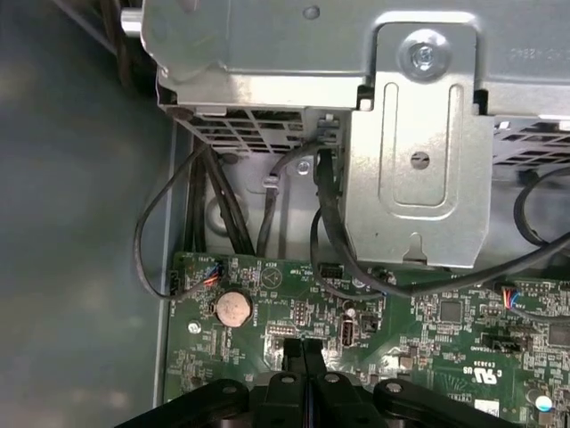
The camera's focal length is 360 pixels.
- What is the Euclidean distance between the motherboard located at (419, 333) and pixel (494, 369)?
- 45 mm.
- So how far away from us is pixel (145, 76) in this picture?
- 147 mm.
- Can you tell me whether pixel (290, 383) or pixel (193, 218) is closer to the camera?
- Pixel (290, 383).
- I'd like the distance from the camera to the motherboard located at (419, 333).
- 198 mm.
